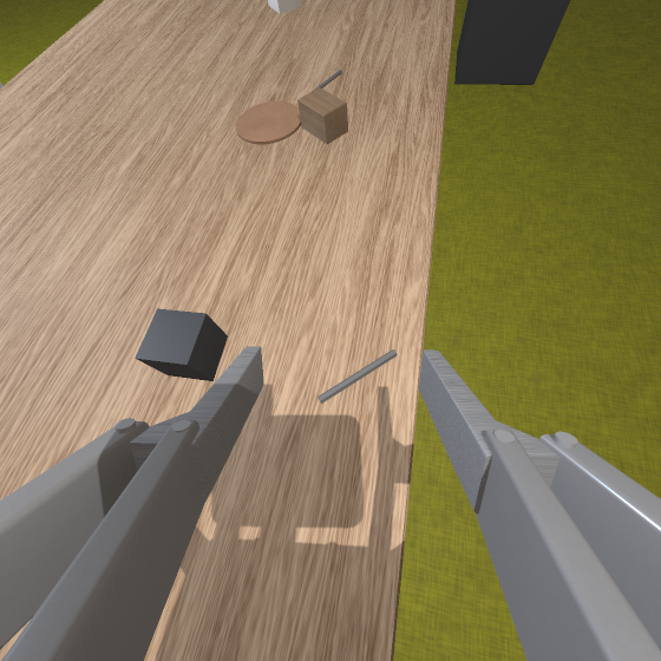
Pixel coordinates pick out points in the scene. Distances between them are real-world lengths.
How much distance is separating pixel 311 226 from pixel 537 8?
1676 mm

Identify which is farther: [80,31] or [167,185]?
[80,31]

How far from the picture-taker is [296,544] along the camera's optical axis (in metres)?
0.212

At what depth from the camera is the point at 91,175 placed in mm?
425

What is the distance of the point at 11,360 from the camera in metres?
0.302

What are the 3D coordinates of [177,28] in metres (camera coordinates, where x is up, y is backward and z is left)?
(0.613, -0.613, 0.310)

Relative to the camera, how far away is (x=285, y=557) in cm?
21.0

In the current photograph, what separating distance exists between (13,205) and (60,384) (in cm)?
30.9

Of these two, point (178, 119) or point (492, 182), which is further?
point (492, 182)

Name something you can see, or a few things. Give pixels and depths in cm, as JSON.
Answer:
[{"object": "cube", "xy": [183, 345], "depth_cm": 23.9}, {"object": "coaster", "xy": [268, 123], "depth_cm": 43.2}, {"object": "block", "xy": [324, 115], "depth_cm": 37.2}, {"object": "hex key", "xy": [329, 79], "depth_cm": 46.7}]

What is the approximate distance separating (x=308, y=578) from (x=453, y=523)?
0.657 meters

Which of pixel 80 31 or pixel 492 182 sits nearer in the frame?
pixel 80 31

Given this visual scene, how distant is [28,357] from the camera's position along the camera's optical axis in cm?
30.2

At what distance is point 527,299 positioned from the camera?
0.944m

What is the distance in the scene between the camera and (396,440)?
236mm

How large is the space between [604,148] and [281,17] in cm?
133.3

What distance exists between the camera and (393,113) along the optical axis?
1.378 ft

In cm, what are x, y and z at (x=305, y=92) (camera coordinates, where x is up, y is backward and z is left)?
(36.6, -46.5, 3.9)
